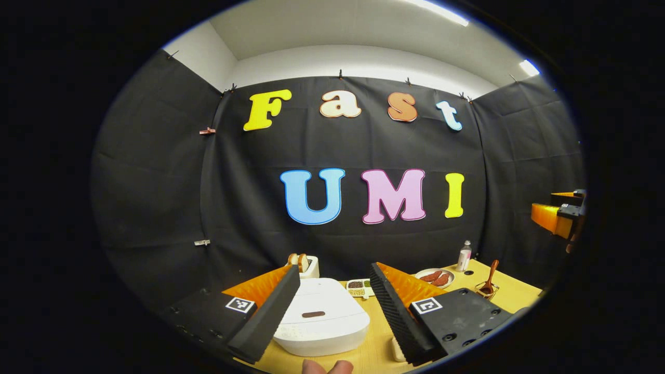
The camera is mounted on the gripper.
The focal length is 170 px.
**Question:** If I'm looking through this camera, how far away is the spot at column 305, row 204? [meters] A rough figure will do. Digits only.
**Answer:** 0.80

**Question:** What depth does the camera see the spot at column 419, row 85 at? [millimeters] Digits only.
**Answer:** 825

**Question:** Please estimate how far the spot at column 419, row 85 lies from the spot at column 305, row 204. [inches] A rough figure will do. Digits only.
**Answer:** 46

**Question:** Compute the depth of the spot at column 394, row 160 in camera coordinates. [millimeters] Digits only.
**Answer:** 808

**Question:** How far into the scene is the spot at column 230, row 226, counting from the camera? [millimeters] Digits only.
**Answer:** 785

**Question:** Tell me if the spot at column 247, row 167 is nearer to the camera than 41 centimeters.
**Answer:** no

